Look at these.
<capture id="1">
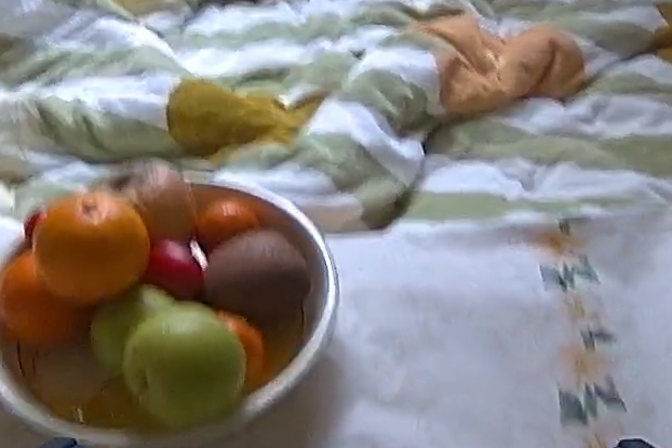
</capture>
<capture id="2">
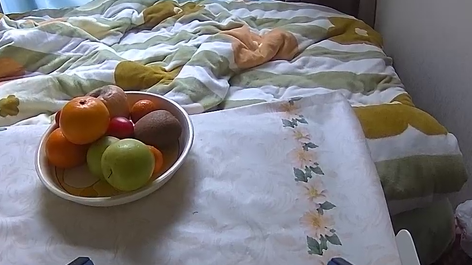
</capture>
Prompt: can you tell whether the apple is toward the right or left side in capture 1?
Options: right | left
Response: left

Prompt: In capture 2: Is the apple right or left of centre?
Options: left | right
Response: left

